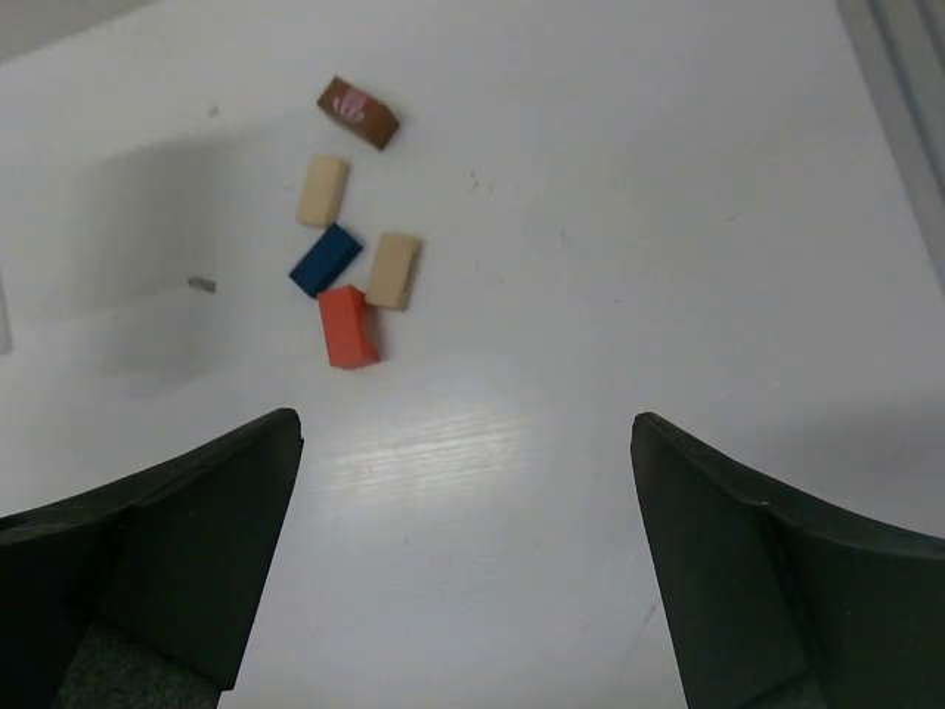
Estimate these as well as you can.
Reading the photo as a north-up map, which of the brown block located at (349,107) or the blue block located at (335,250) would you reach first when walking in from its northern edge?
the brown block
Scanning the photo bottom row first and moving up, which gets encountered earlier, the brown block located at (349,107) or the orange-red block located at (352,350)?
the orange-red block
